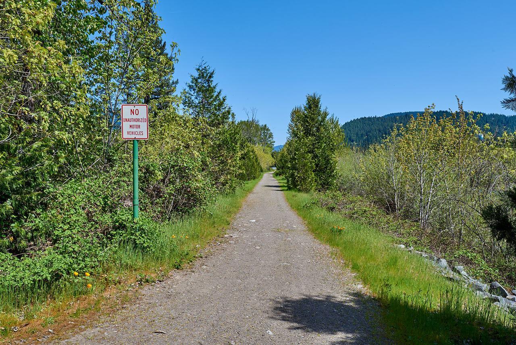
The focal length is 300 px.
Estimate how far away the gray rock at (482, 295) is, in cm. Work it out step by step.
Edges: (475, 293), (490, 296)
True size: about 29.6 cm
Size in pixels = sqrt((490 - 475)^2 + (296 - 293)^2) = 15 px
Depth = focal length * true size / size in pixels = 300 * 29.6 / 15 = 592.0 cm
